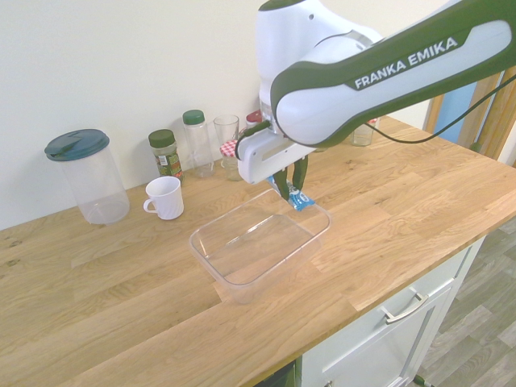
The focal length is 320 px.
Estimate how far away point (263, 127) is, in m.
0.484
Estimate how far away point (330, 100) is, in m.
0.309
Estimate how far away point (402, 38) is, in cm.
25.6
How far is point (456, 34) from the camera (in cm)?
23.5
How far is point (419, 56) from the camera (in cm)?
25.4
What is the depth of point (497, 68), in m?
0.240
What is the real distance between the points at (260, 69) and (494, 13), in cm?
27.3
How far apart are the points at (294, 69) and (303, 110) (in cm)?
4.2
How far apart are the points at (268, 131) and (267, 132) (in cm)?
0.2
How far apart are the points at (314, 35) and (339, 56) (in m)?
0.070
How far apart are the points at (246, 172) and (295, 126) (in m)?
0.186
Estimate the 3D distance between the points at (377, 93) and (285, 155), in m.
0.253
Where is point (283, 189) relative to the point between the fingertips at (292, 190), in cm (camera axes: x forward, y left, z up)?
-2.3, 2.0, 0.3
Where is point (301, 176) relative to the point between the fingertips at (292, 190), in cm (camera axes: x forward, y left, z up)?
-2.7, -1.6, 2.6
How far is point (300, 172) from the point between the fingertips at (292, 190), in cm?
5.2
